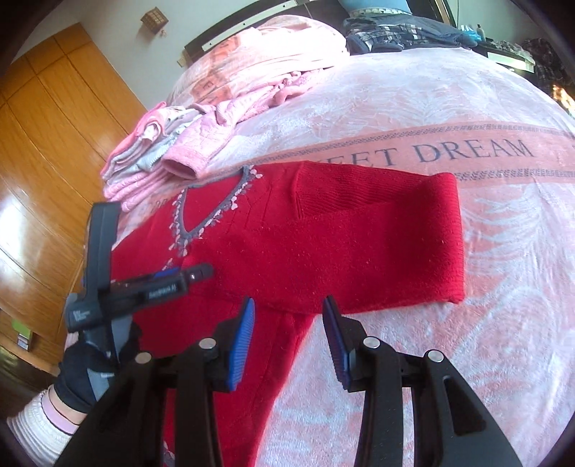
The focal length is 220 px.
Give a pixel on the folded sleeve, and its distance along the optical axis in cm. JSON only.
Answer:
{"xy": [359, 244], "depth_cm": 18.3}

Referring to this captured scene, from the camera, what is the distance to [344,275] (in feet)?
0.582

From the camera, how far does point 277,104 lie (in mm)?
538

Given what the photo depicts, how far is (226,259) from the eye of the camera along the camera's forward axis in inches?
9.70

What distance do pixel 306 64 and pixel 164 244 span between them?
2.456ft

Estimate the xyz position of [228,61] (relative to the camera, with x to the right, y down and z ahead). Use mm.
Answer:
(-211, -656, 564)

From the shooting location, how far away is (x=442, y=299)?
127mm

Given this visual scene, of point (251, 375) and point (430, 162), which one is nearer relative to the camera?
point (251, 375)

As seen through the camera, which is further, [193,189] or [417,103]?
[193,189]

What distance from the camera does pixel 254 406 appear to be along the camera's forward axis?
5.79 inches

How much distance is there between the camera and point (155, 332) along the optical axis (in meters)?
0.243

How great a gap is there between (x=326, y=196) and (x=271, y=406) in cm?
21.8

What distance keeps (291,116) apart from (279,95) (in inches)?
5.56

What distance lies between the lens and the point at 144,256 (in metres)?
0.374

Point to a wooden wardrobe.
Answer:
[42, 143]

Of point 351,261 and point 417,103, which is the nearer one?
point 351,261

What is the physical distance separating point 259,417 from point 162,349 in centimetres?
15.7

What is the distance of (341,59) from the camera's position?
657mm

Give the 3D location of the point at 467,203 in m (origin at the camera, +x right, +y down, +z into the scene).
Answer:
(0.180, -0.041, 0.163)
